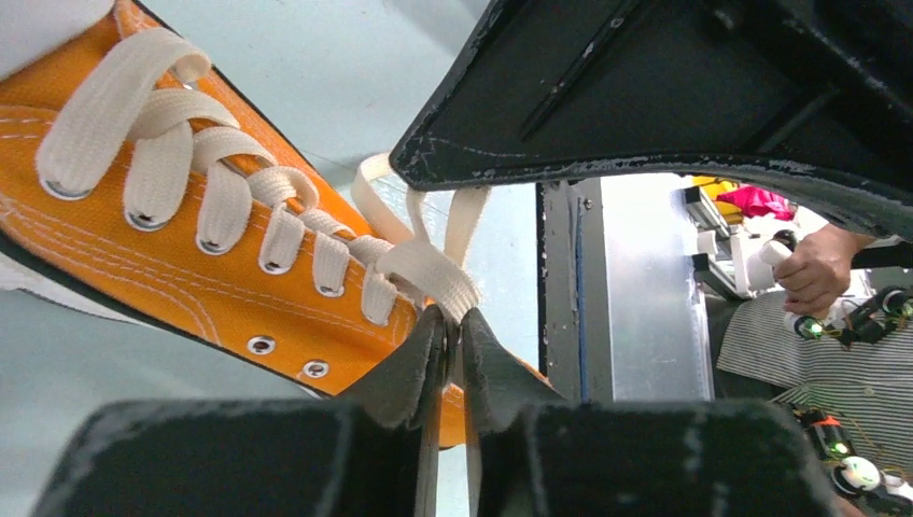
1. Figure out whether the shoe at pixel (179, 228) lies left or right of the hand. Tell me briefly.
From what I can see, left.
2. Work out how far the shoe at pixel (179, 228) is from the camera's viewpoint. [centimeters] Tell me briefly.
Depth: 11.8 cm.
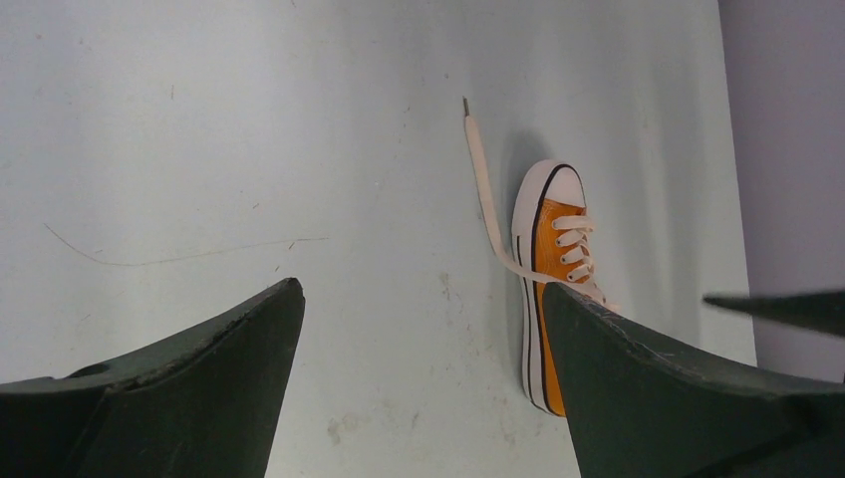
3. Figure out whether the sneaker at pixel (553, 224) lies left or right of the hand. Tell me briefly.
From what I can see, right.
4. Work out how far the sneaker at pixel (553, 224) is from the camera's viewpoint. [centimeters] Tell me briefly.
Depth: 39.9 cm.
